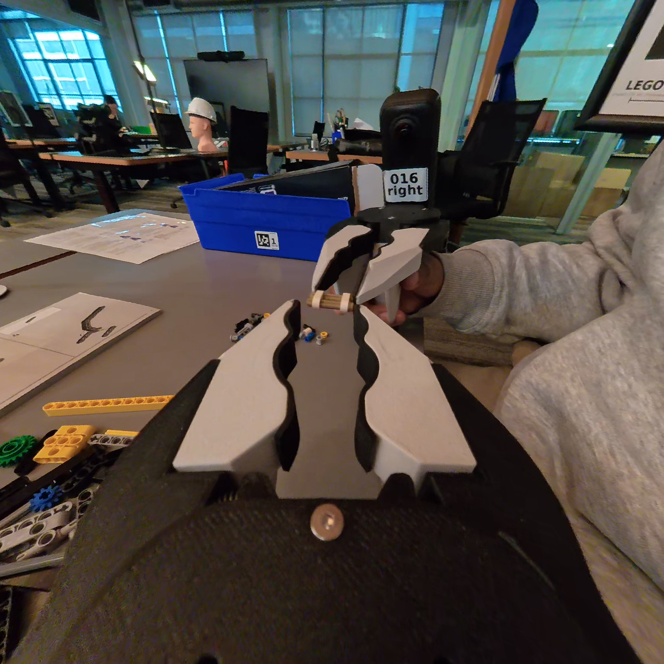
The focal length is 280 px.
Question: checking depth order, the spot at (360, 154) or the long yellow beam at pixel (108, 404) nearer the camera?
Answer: The long yellow beam at pixel (108, 404).

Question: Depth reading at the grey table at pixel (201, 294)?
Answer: Around 373 millimetres.

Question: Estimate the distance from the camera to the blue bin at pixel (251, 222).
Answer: Around 452 millimetres.

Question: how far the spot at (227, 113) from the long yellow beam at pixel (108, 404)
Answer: Around 6071 millimetres.

